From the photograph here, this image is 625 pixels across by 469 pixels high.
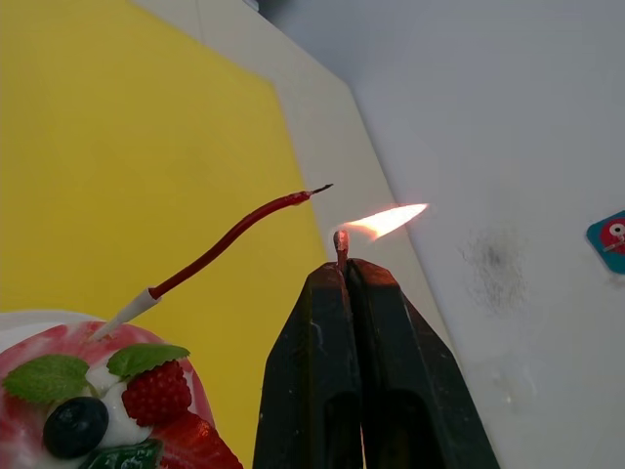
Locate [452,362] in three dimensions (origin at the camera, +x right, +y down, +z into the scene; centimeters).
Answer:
(2.4, 2.3, 6.6)

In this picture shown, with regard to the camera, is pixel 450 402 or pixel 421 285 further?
pixel 421 285

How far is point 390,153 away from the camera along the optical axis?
727mm

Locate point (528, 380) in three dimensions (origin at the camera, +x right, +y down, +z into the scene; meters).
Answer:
(0.295, 0.205, 0.520)

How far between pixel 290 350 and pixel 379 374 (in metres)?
0.02

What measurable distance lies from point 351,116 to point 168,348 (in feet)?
2.12

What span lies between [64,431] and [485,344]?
579mm

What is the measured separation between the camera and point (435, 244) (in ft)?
2.11

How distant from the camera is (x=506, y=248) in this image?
0.57 m

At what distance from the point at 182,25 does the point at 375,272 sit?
1.375 ft

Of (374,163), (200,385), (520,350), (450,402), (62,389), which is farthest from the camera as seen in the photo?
(374,163)

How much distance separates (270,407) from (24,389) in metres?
0.08

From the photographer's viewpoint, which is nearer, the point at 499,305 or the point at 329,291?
the point at 329,291

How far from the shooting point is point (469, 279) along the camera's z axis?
1.960ft

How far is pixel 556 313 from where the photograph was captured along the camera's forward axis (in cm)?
51.5

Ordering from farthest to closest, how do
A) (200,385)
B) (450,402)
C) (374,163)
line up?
1. (374,163)
2. (200,385)
3. (450,402)

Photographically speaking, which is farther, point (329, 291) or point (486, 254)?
point (486, 254)

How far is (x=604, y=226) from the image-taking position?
0.50 meters

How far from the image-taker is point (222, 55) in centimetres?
44.2

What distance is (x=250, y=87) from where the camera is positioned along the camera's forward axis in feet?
1.50

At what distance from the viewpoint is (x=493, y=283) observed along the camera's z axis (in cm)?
57.3

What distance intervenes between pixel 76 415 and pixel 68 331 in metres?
0.04

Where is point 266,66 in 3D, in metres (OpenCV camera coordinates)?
(-0.065, -0.224, 0.522)
